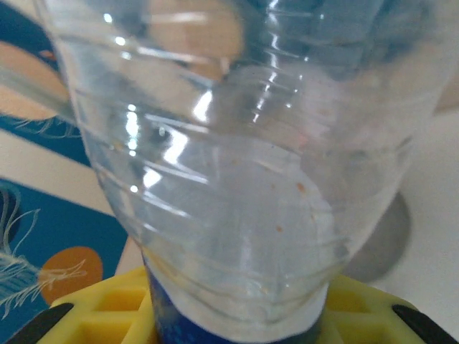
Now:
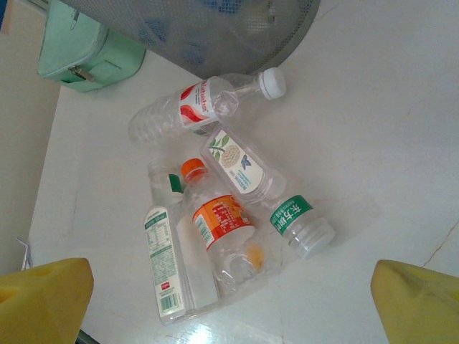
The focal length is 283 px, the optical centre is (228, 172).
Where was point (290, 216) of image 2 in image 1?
out of view
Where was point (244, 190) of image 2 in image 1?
out of view
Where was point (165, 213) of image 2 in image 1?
out of view
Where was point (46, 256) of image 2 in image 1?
out of view
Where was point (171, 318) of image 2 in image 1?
out of view
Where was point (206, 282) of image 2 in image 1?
out of view
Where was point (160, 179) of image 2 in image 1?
out of view
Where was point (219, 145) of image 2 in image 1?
out of view
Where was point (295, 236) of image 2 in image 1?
out of view
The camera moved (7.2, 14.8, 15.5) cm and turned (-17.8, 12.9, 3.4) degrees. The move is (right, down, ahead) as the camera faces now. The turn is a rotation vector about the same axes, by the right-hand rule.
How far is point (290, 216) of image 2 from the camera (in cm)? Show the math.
Match in image 1: out of view, so can't triangulate
Depth ≈ 25.2 cm
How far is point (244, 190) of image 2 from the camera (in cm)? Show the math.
Match in image 1: out of view, so can't triangulate
Depth ≈ 27.2 cm
